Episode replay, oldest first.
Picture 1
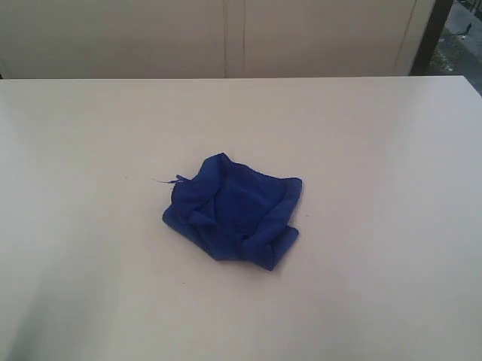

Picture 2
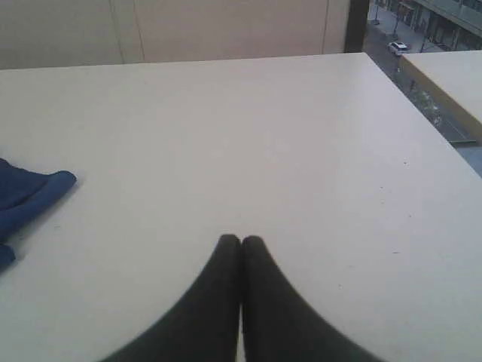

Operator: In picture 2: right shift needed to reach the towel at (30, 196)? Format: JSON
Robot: {"value": false}
